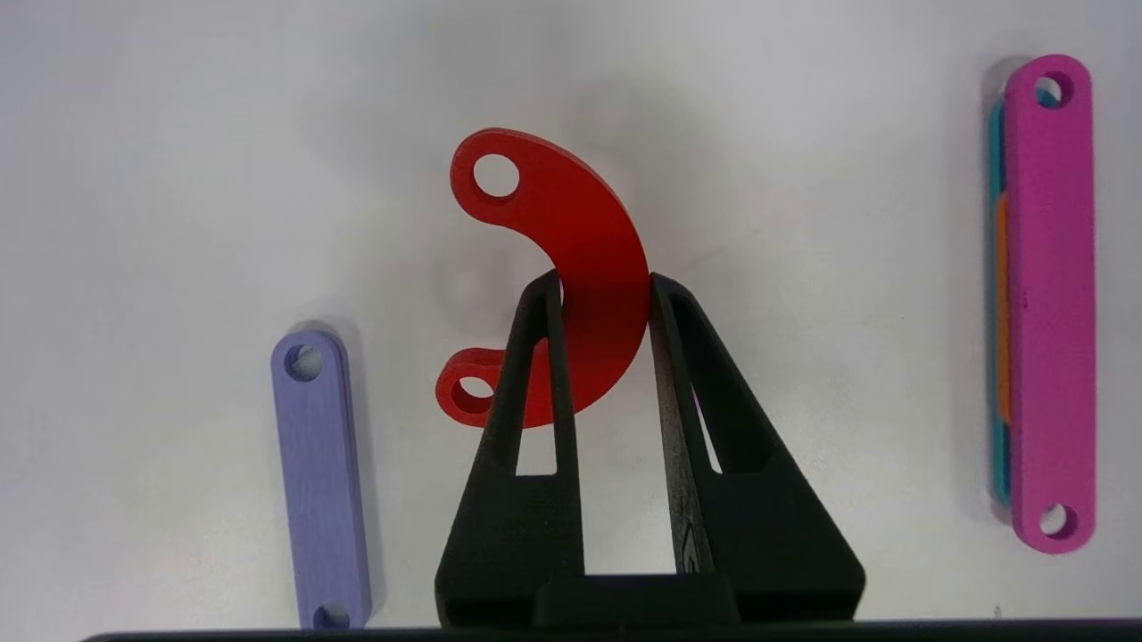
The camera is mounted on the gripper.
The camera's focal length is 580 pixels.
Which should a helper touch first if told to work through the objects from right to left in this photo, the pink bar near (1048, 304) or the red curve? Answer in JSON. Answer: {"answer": "the pink bar"}
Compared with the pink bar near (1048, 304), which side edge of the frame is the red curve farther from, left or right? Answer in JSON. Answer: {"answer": "right"}
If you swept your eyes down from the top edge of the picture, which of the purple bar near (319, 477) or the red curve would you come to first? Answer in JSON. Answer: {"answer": "the red curve"}
